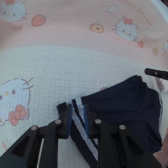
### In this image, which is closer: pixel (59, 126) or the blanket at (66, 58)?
Pixel (59, 126) is in front.

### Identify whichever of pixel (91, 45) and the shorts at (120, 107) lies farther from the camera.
Pixel (91, 45) sits farther back.

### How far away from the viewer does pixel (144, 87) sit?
Depth: 222mm.

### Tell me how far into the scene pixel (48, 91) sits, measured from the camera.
157mm, roughly.

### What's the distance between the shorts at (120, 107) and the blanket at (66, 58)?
Best guess: 188mm.

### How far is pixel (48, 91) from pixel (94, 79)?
My estimate is 111mm.

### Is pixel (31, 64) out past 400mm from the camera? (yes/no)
no

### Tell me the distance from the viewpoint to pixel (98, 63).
The depth is 224mm.

